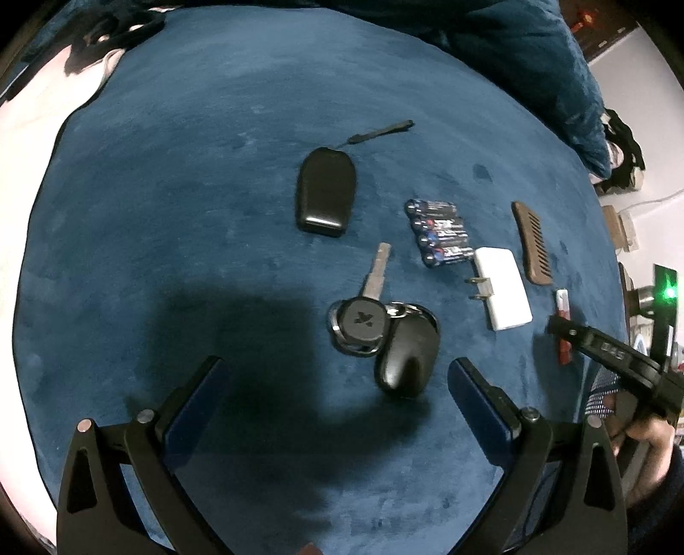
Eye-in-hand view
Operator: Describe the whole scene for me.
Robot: Several small everyday items are spread out on a soft blue surface, with the two dark jaws of a gripper reaching in from the bottom. At the right edge, a hand is holding a black device with a glowing green light. A blue pillow lies along the top of the scene.
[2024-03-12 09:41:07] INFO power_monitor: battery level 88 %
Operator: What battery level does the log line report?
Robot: The log line reports a battery level of 88 %.
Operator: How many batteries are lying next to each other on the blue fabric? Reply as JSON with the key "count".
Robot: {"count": 4}
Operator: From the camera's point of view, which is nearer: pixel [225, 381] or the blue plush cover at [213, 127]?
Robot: It's pixel [225, 381].
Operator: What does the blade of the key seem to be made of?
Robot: Silvery metal
